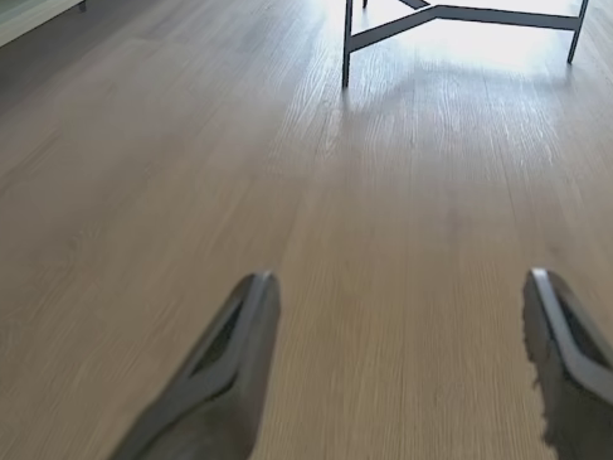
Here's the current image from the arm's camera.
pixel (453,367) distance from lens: 0.75 meters
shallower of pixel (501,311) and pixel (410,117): pixel (501,311)
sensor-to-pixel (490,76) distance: 1.51 meters
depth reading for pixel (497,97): 1.41 meters
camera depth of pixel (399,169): 1.13 meters
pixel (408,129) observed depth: 1.27 meters
